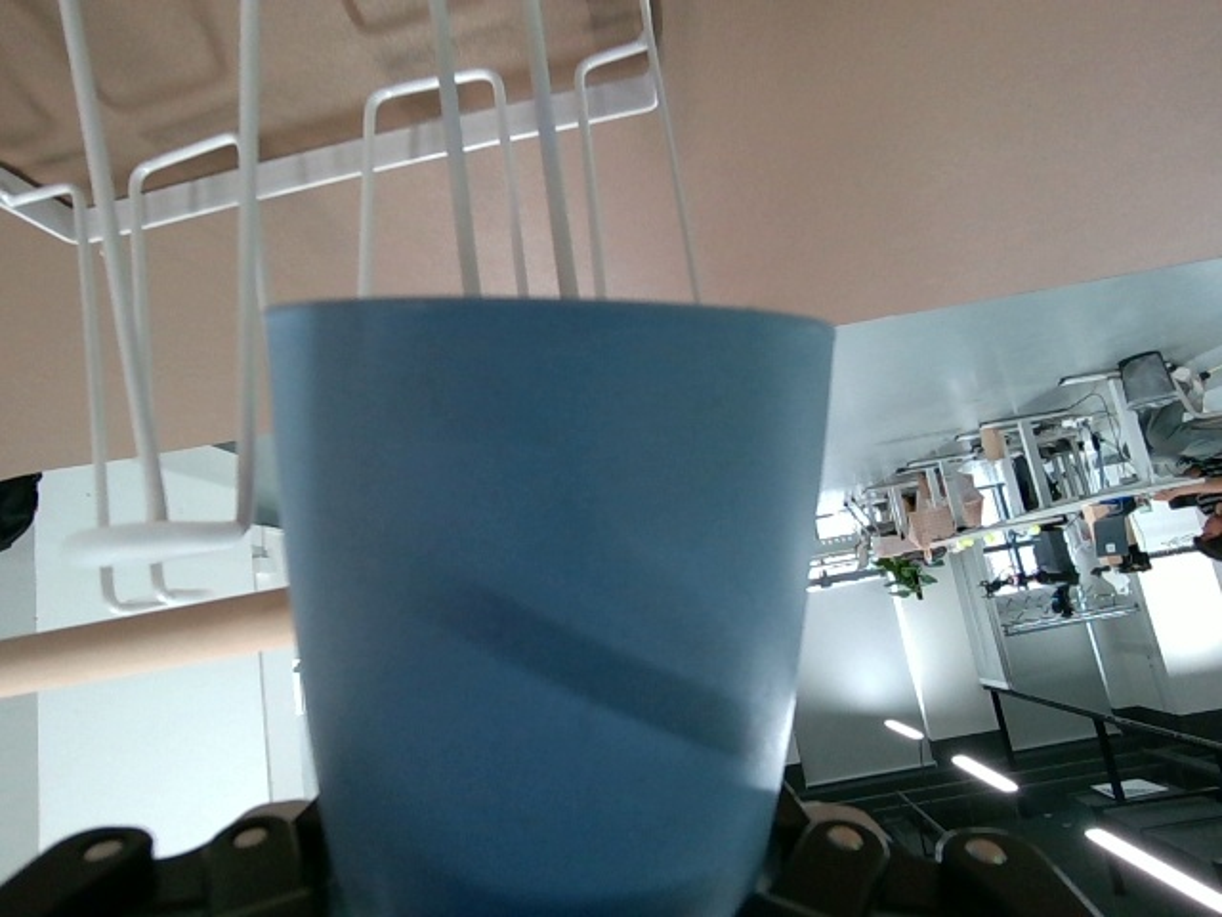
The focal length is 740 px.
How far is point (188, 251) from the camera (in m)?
0.310
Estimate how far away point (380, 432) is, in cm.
7.7
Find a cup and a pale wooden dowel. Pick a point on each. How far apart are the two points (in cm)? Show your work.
Cup: at (554, 612), depth ≈ 7.9 cm
Pale wooden dowel: at (134, 640), depth ≈ 16.8 cm
Difference across the image ≈ 10.7 cm
Depth difference = 16.8 − 7.9 = 8.9 cm
Total distance = √(difference across the image² + depth difference²) = √(10.7² + 8.9²) = 13.9 cm
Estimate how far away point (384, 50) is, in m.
0.224
